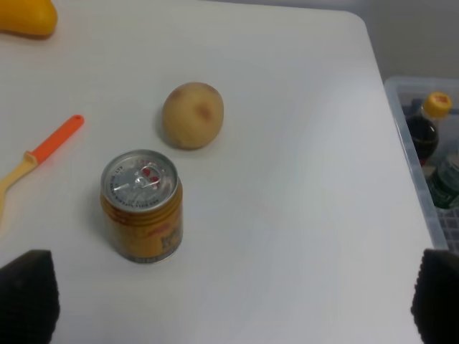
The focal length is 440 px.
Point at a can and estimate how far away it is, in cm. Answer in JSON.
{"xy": [142, 204], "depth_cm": 33.1}
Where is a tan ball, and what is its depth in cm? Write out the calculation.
Position in the image: (193, 115)
Edges: (192, 82), (192, 149)
Size in the image = 149 - 82 = 67 px
Actual size ≈ 7.0 cm
Distance from the camera = focal length * actual size / size in the image = 440 * 7.0 / 67 = 46.0 cm
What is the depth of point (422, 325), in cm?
11.9
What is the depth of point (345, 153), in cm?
50.0
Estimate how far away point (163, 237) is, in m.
0.36
